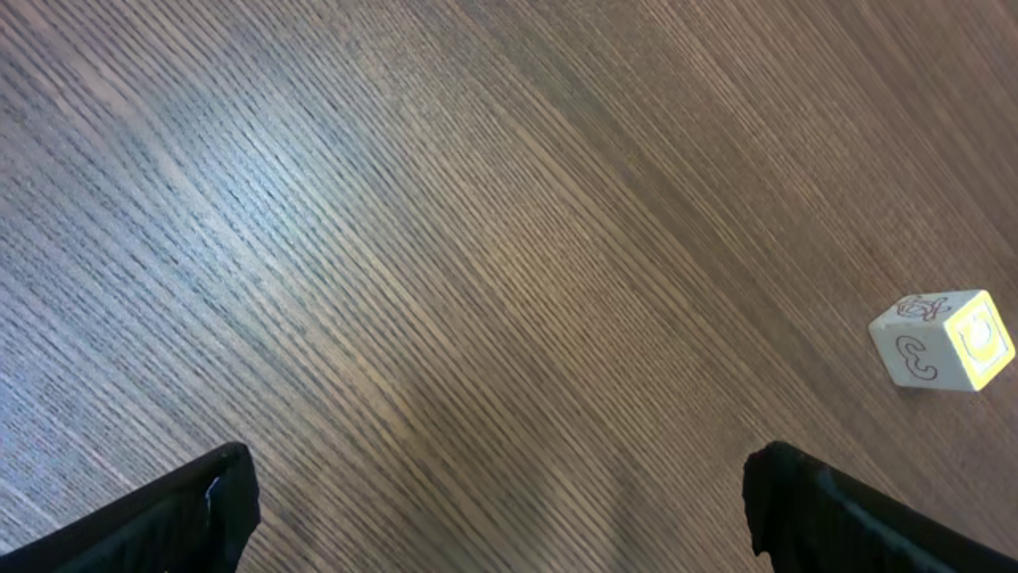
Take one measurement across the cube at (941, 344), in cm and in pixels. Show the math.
True span ≈ 3.9 cm
Opposite edges: (938, 293), (945, 389)
Apparent span = sqrt((945 - 938)^2 + (389 - 293)^2) = 96 px
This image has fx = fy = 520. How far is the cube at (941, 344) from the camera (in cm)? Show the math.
Distance = focal length * true span / apparent span = 520 * 3.9 / 96 = 21.1 cm
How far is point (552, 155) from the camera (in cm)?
18.8
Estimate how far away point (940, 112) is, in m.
0.26
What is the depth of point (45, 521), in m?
0.13
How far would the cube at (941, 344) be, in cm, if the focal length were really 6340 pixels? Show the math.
Distance = focal length * true span / apparent span = 6340 * 3.9 / 96 = 257.6 cm
